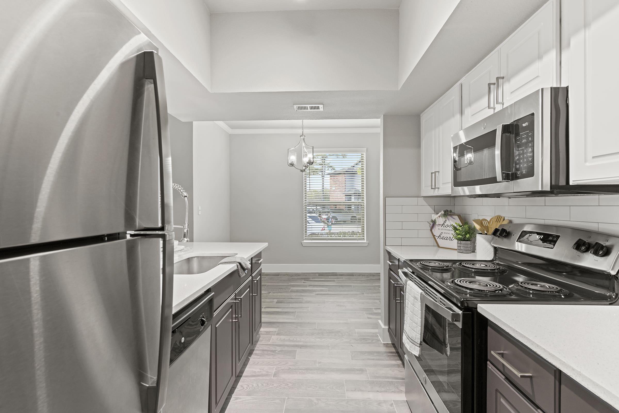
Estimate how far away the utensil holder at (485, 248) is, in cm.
235.2
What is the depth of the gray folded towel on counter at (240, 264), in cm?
225.0
